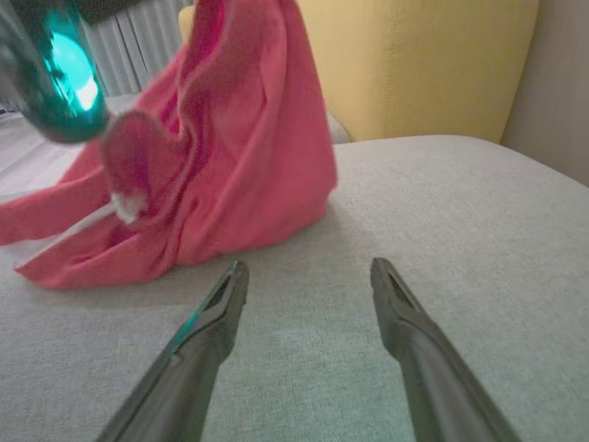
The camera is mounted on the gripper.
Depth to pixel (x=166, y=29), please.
318 cm
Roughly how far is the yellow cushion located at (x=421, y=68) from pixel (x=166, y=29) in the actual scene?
345 cm
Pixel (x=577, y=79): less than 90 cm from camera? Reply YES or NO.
YES
